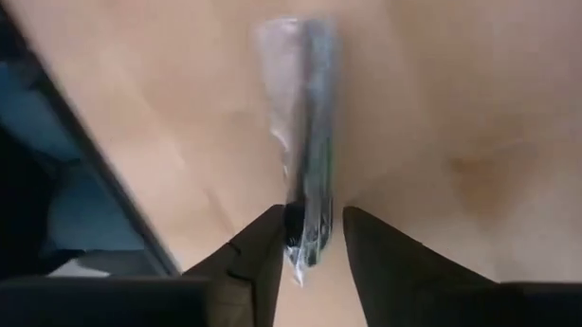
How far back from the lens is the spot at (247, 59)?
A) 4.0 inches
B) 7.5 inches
A
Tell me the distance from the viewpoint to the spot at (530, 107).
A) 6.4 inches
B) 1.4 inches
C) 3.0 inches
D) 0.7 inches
C
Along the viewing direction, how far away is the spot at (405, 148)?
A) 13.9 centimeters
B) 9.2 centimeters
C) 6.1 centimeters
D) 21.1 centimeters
B
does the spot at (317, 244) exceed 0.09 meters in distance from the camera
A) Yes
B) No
A
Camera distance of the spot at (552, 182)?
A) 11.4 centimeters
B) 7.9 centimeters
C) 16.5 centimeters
B
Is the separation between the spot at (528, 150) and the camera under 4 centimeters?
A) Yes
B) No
B
